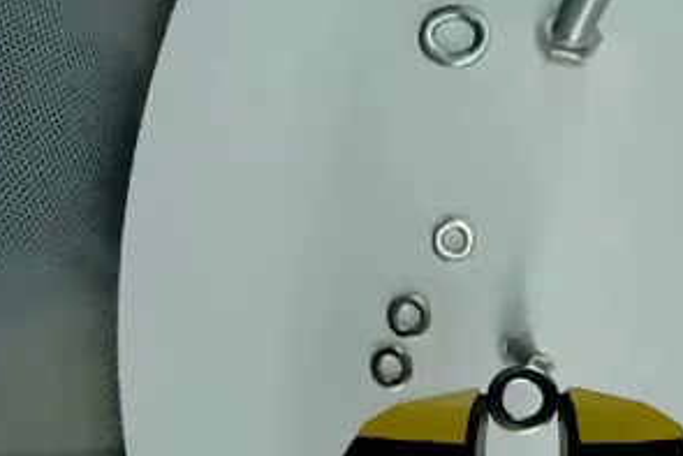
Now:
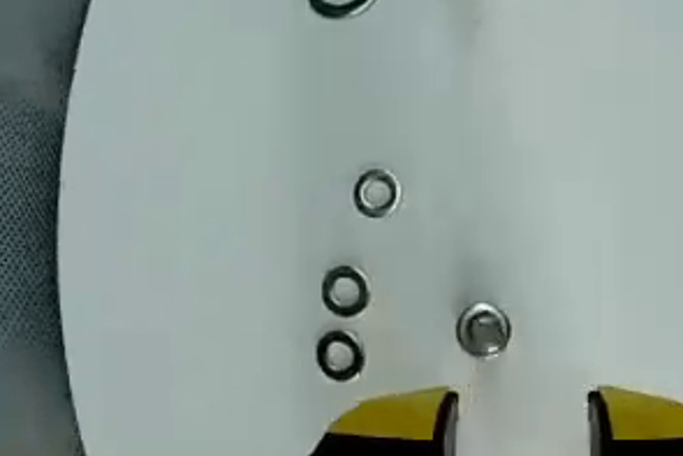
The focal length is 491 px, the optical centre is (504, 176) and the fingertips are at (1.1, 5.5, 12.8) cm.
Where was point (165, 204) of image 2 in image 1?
[243, 200]
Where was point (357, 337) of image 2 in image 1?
[407, 354]
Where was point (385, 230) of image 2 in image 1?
[454, 271]
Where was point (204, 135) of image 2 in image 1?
[293, 144]
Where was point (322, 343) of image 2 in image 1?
[377, 356]
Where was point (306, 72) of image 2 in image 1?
[403, 110]
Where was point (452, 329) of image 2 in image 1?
[498, 363]
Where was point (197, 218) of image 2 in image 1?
[275, 221]
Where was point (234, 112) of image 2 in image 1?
[327, 130]
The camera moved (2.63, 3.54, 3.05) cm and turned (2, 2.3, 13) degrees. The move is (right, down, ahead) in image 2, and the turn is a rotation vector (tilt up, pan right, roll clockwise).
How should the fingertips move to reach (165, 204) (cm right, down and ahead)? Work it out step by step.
Same point in image 1: (243, 200)
Lens distortion: too large to triangulate
Depth ~ 18.3 cm
Right of the camera ~ -15.3 cm
Down from the camera ~ 1.3 cm
From the fingertips = (right, down, depth) - fingertips = (-15.3, 1.3, 18.3) - (1.1, 5.5, 12.8) = (-16.4, -4.2, 5.5) cm
Between the fingers? no
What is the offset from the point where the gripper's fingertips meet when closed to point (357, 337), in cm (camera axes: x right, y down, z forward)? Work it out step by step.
Same point in image 1: (407, 354)
Lens distortion: too large to triangulate
Depth ~ 17.4 cm
Right of the camera ~ -5.6 cm
Down from the camera ~ 6.2 cm
From the fingertips = (right, down, depth) - fingertips = (-5.6, 6.2, 17.4) - (1.1, 5.5, 12.8) = (-6.7, 0.7, 4.6) cm
Between the fingers? no
